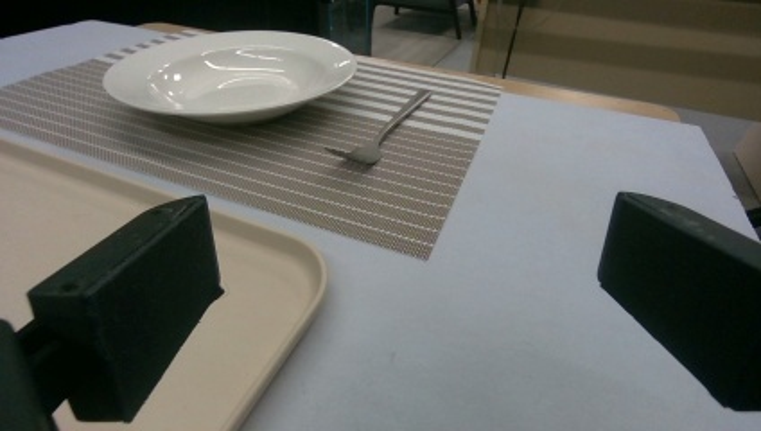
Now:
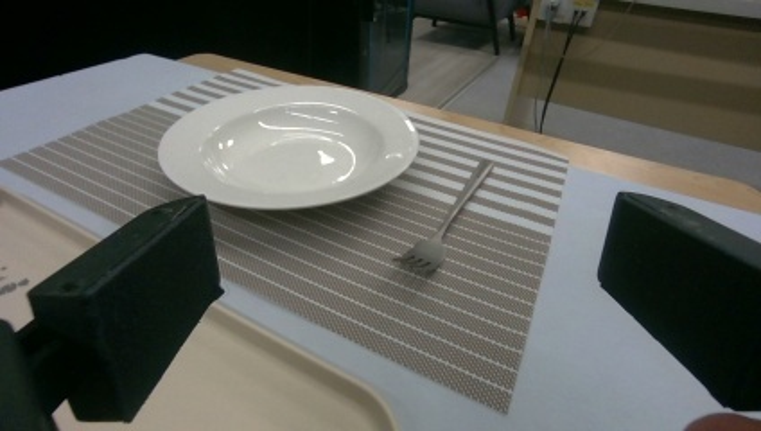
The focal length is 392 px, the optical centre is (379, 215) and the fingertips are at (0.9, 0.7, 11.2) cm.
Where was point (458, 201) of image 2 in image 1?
[393, 119]
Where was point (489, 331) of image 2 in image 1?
[416, 206]
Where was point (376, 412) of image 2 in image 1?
[307, 256]
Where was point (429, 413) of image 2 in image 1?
[358, 263]
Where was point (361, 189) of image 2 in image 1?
[298, 101]
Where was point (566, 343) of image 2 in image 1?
[485, 212]
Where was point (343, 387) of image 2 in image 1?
[279, 242]
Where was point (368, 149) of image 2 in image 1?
[308, 79]
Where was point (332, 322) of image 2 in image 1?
[273, 206]
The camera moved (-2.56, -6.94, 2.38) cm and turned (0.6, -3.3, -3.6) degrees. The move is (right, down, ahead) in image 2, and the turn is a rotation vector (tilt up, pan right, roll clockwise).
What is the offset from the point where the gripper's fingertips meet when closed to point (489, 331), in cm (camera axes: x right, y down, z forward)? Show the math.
In image 1: (416, 206)
Lens distortion: small
With the camera's turn undone = (416, 206) rotated by (-0.6, 3.3, 3.6) degrees = (439, 213)
Shift in y = 213 - 331 = -118 px
Pixels from centre = 213 - 215 = -2 px
Depth = (focal length * move down - pixels from centre * move ahead) / shift = (392 * (-6.94) - (-2) * 2.38) / (-118) = (-2720.48 - (-4.76)) / (-118) = -2715.72 / (-118) = 23.0 cm
Right of the camera = (x - centre x) * depth / focal length = (489 - 379) * 23.0 / 392 = 6.5 cm
Down from the camera = (y - centre y) * depth / focal length = (331 - 215) * 23.0 / 392 = 6.8 cm
From the fingertips = (right, down, depth) - fingertips = (6.5, 6.8, 23.0) - (0.9, 0.7, 11.2) = (5.6, 6.1, 11.8) cm
Between the fingers? no
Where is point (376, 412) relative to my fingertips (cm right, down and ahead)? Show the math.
In image 1: (307, 256)
Lens distortion: small
With the camera's turn undone = (307, 256) rotated by (-0.6, 3.3, 3.6) degrees = (328, 256)
Shift in y = 256 - 412 = -156 px
Pixels from centre = 256 - 215 = 41 px
Depth = (focal length * move down - pixels from centre * move ahead) / shift = (392 * (-6.94) - 41 * 2.38) / (-156) = (-2720.48 - 97.58) / (-156) = -2818.06 / (-156) = 18.1 cm
Right of the camera = (x - centre x) * depth / focal length = (376 - 379) * 18.1 / 392 = -0.1 cm
Down from the camera = (y - centre y) * depth / focal length = (412 - 215) * 18.1 / 392 = 9.1 cm
From the fingertips = (right, down, depth) - fingertips = (-0.1, 9.1, 18.1) - (0.9, 0.7, 11.2) = (-1.0, 8.4, 6.9) cm
Between the fingers? no
